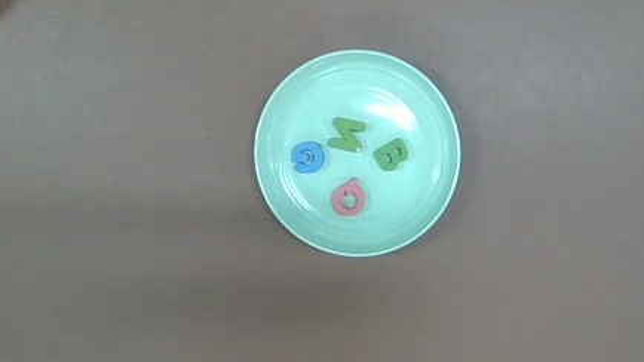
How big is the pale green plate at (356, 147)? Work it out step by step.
Actual size ≈ 19.9 cm
Edge pixels: (254, 153), (459, 153)
Size in the image = 459 − 254 = 205 px
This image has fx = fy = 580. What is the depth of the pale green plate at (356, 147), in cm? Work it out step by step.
Depth = focal length × actual size ÷ size in the image = 580 × 19.9 ÷ 205 = 56.3 cm
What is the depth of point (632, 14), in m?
0.555
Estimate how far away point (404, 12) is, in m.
0.559
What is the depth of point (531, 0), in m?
0.555
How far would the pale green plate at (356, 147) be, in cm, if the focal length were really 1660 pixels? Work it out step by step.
Depth = focal length × actual size ÷ size in the image = 1660 × 19.9 ÷ 205 = 161.1 cm
